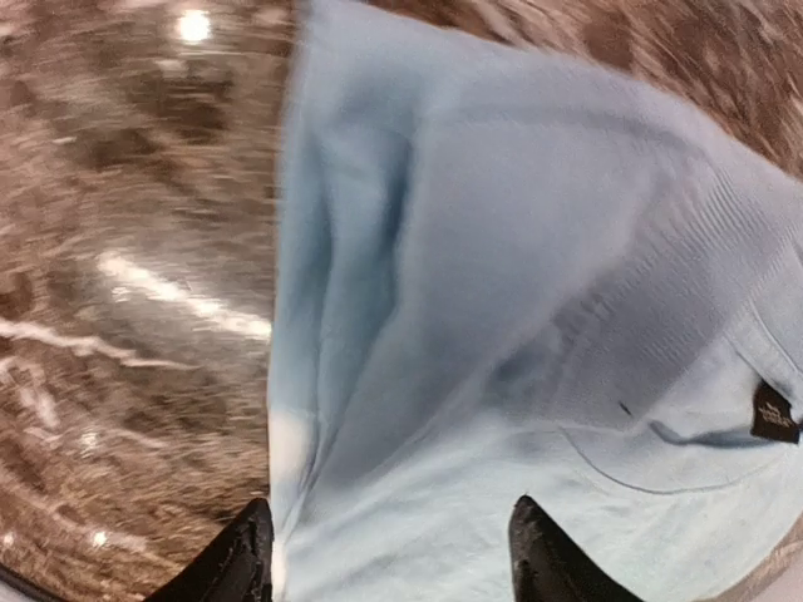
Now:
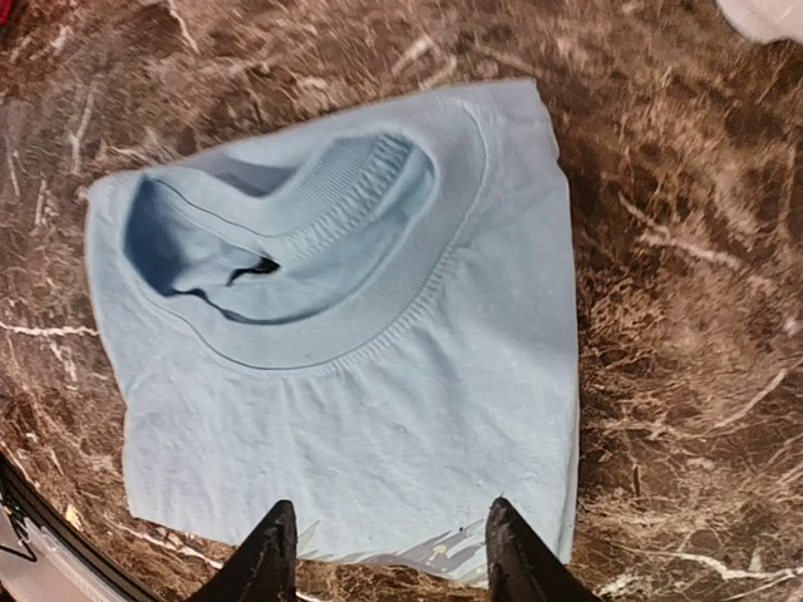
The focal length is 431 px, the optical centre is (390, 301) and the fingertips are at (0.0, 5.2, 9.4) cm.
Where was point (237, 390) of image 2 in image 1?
[614, 517]
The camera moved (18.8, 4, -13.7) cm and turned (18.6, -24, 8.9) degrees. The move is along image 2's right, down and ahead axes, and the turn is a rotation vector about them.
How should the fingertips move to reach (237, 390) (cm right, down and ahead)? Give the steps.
In image 1: (614, 517)
Lens distortion: too large to triangulate
Estimated depth ≈ 18.4 cm
Right of the camera ≈ -6.9 cm
Down from the camera ≈ 4.0 cm
Offset = (right, down, depth) − fingertips = (-6.9, 4.0, 18.4) − (0.0, 5.2, 9.4) = (-6.9, -1.2, 9.0) cm
Is that point where the fingertips would close? no
